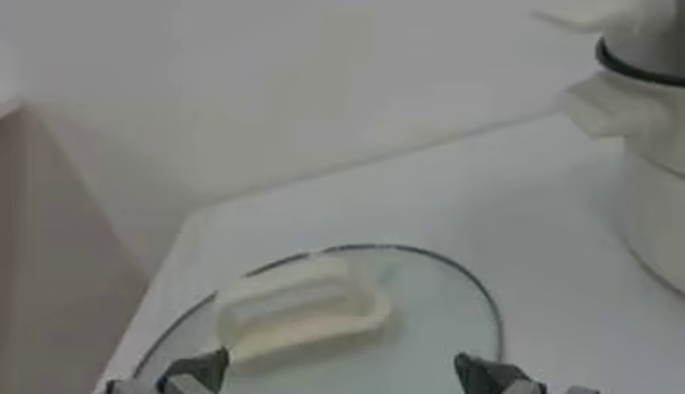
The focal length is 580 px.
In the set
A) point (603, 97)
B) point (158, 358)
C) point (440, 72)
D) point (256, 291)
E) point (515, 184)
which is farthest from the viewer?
point (440, 72)

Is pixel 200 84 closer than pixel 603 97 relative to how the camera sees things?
No

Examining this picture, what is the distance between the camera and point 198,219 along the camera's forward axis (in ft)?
2.357

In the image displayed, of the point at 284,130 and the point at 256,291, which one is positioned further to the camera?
the point at 284,130

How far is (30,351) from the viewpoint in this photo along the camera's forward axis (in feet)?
2.924

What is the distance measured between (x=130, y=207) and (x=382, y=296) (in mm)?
491

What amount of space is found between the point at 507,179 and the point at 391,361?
26.3 cm

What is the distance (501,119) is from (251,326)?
44.3 cm

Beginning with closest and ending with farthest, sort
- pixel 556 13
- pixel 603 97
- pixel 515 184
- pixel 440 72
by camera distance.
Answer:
pixel 556 13 → pixel 603 97 → pixel 515 184 → pixel 440 72

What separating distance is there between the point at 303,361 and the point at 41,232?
1.856ft

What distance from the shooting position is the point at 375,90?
0.704 meters

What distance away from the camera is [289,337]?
398 mm

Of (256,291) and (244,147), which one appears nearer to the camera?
(256,291)

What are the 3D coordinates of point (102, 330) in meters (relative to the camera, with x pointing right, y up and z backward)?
(-0.372, -0.206, -0.867)

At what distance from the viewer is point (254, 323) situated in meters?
0.398

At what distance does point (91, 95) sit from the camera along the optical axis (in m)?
0.721

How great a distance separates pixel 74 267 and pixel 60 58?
0.989 ft

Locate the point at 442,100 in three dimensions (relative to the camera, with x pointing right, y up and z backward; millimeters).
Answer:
(119, 115, -705)

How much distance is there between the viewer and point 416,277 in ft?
1.548

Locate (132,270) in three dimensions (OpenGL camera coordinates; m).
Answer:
(-0.306, -0.107, -0.822)

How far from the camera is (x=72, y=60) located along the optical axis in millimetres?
706

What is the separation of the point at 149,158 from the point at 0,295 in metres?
0.349

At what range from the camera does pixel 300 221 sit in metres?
0.624
